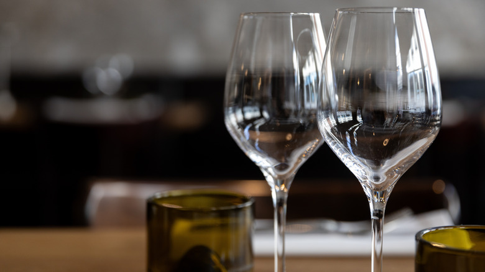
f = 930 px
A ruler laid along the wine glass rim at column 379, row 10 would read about 6.3cm.
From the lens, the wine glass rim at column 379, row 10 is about 67.0cm away.
